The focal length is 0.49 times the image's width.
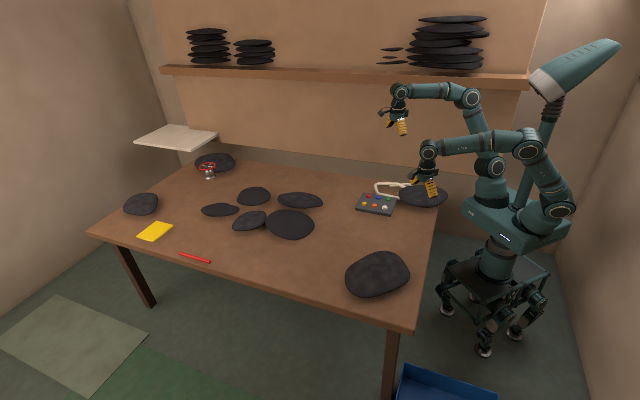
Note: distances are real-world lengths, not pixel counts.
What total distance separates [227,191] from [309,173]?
0.596 metres

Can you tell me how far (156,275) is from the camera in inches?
104.61

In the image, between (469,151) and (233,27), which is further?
(233,27)

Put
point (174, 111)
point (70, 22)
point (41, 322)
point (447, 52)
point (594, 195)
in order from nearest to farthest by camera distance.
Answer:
point (447, 52), point (594, 195), point (41, 322), point (70, 22), point (174, 111)

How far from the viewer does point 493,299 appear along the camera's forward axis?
168.9 cm

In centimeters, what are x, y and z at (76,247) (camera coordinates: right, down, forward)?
(-213.8, 41.7, 281.8)

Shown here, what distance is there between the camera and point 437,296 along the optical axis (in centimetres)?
232.0

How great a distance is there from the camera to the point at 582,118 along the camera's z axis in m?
2.028

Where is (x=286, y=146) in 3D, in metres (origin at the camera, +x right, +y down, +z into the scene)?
(-0.278, -0.444, 2.664)

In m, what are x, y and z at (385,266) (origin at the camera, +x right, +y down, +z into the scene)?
(0.303, 0.308, 1.487)

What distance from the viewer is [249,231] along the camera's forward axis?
1.837 meters

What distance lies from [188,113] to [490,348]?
292.4 centimetres

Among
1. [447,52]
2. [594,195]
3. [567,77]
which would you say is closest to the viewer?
[567,77]

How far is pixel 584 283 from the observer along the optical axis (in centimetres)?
201.3

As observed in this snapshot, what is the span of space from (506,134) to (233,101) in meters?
2.094

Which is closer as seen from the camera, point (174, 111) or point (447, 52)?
point (447, 52)

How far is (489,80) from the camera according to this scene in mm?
1766

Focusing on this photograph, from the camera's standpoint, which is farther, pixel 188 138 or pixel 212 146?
pixel 212 146

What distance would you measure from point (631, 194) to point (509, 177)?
757 mm

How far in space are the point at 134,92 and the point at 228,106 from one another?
111.9 centimetres

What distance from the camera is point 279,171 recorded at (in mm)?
2413

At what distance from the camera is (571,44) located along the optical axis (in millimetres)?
1858

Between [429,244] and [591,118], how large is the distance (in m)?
1.399
